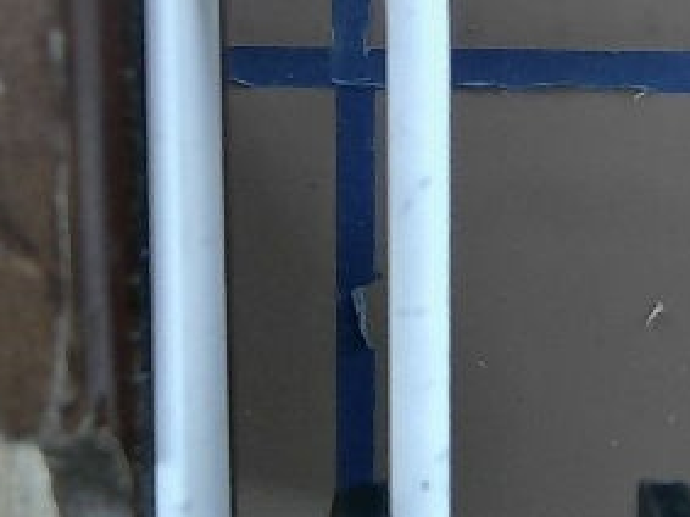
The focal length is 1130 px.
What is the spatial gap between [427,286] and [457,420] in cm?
14.6

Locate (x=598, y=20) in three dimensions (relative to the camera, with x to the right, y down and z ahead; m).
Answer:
(0.060, -0.056, 0.260)

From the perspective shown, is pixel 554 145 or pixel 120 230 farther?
pixel 554 145

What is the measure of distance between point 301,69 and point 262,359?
75 millimetres

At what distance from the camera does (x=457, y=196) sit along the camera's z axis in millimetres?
277

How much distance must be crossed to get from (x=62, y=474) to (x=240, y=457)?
0.150 m

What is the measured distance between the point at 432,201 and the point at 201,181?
3.1 cm

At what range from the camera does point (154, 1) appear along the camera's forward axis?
0.473 feet

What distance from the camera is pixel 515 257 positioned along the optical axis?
0.907ft

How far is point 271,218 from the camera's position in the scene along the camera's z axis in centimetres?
28.8

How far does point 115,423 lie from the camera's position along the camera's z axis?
5.94 inches

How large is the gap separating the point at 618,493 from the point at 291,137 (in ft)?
0.393

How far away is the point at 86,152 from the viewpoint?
0.142 metres

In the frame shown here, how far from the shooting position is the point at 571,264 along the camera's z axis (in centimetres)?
27.4

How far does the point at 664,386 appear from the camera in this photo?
275 mm

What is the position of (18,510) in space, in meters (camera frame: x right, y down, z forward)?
(-0.043, 0.033, 0.159)

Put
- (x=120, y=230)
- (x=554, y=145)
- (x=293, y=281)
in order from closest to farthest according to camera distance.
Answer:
1. (x=120, y=230)
2. (x=554, y=145)
3. (x=293, y=281)

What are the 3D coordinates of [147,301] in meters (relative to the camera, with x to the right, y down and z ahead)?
(-0.026, 0.005, 0.152)

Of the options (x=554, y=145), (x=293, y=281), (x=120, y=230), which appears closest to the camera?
(x=120, y=230)

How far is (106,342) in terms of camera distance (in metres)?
0.148

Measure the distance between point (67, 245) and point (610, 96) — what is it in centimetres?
15.9

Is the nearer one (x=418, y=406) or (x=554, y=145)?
(x=418, y=406)

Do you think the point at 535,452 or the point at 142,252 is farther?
the point at 535,452
